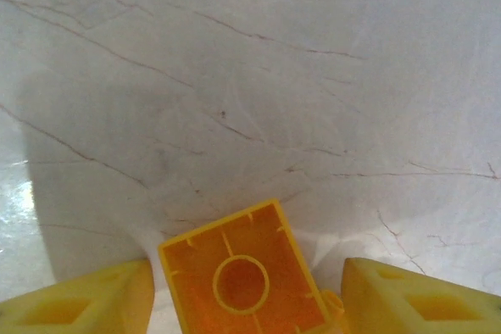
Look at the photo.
> What's the spacing between the jaw tips and the upturned orange brick at [244, 281], in mm? A rough figure will do. Just the number.
8
